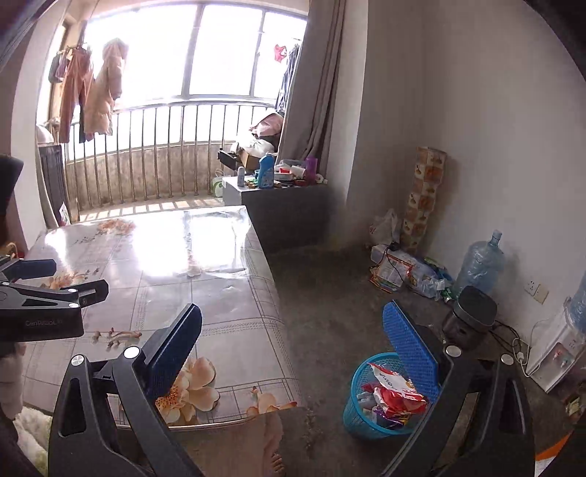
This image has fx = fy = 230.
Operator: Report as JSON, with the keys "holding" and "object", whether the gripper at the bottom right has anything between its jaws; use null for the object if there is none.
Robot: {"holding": false, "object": null}
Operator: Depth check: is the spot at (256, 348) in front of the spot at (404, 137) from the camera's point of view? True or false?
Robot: True
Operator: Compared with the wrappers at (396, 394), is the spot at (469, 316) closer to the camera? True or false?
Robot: False
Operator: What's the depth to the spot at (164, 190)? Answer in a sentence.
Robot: The z-distance from the camera to the spot at (164, 190) is 85.8 inches.
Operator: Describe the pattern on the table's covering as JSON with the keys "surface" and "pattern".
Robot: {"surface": "table covering", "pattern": "large flowers over a grid of lines"}
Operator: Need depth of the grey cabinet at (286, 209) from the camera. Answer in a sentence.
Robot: Looking through the camera, the grey cabinet at (286, 209) is about 51.6 inches away.
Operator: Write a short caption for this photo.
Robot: Robot grippers in a sunlit, cluttered room
